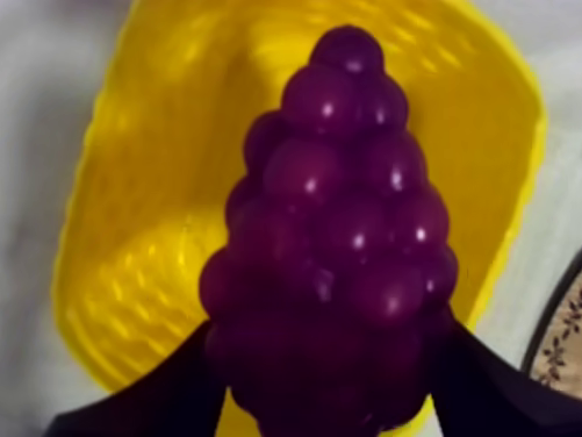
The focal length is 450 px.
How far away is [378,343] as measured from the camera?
0.100 metres

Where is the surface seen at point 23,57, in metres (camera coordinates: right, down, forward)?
(-0.205, -0.122, 0.283)

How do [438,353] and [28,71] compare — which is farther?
[28,71]

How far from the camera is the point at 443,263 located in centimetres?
10.8

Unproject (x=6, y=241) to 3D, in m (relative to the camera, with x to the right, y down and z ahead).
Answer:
(-0.229, 0.017, 0.308)

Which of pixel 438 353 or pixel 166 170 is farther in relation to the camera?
pixel 166 170

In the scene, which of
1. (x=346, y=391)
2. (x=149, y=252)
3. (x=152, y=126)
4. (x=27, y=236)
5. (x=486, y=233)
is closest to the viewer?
(x=346, y=391)

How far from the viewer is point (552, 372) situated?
300mm

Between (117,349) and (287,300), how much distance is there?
15.1 centimetres

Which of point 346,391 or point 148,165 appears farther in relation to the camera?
point 148,165

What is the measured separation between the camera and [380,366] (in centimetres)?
10.0

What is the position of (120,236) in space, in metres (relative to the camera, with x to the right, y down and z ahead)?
(-0.093, 0.010, 0.234)

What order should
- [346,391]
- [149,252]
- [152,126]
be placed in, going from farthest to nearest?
[149,252] > [152,126] > [346,391]

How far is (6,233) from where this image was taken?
1.007 ft

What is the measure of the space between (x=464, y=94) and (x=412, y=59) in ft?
0.130

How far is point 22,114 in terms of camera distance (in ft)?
0.955

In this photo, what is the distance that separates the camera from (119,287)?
0.773 ft

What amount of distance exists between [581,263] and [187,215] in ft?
0.954

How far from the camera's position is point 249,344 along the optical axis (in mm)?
105

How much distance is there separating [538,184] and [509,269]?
0.214 ft

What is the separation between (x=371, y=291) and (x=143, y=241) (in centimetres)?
19.5

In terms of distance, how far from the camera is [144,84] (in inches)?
8.30

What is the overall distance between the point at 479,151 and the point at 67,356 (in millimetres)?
333
